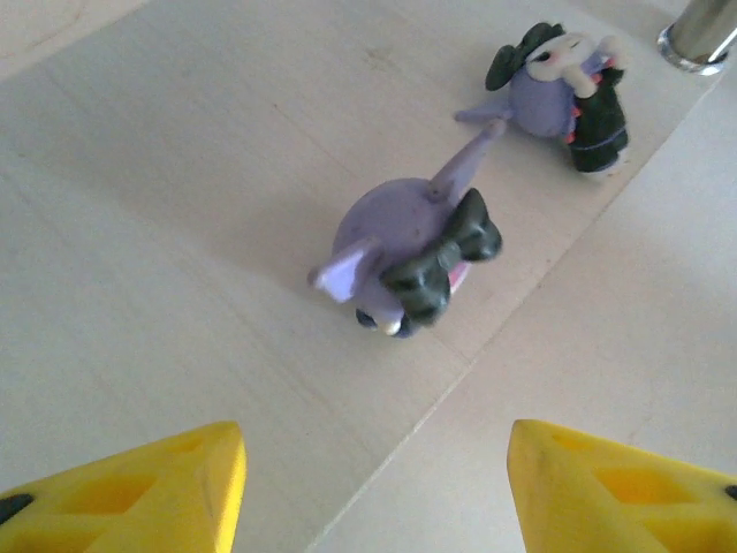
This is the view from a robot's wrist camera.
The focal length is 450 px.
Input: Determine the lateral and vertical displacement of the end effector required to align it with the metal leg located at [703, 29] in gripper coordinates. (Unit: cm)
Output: The sideways and vertical offset from the gripper's axis to the metal leg located at [703, 29] is 13.7 cm right and 8.3 cm up.
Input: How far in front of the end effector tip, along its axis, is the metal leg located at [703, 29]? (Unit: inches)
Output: 5.7 in ahead.
